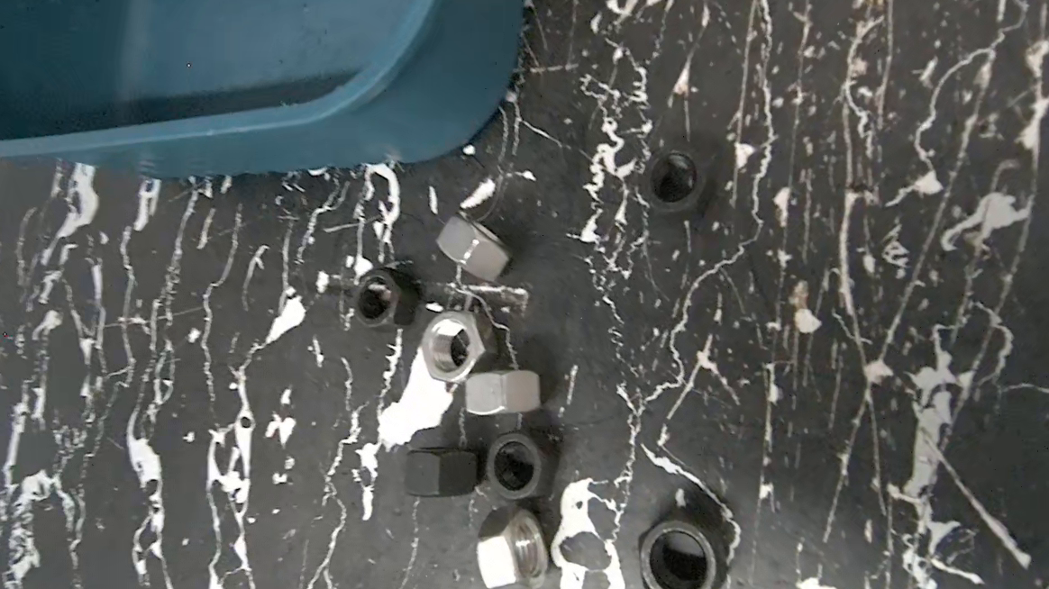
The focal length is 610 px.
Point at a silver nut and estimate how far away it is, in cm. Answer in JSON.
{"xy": [470, 243], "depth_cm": 19.8}
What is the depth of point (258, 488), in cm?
25.0
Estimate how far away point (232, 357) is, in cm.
26.4
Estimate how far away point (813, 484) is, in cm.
17.4
